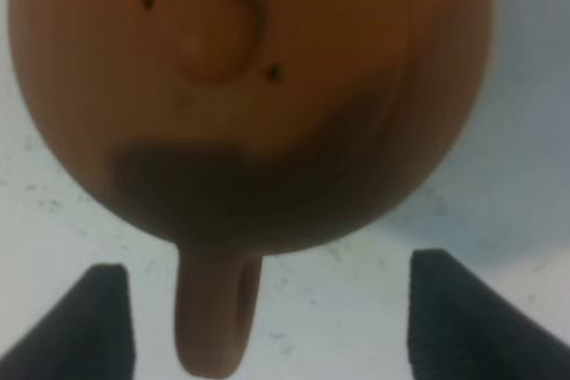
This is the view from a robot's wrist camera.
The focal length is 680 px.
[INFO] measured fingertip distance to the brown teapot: 4.6 cm.
